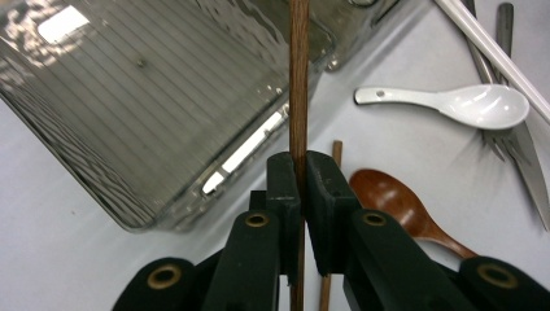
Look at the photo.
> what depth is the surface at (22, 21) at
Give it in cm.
About 24.7 cm.
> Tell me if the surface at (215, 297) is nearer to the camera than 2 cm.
No.
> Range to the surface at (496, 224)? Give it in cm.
About 21.8 cm.
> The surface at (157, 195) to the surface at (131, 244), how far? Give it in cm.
About 3.8 cm.
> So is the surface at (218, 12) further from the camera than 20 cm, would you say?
Yes.
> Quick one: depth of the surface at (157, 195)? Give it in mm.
About 206 mm.
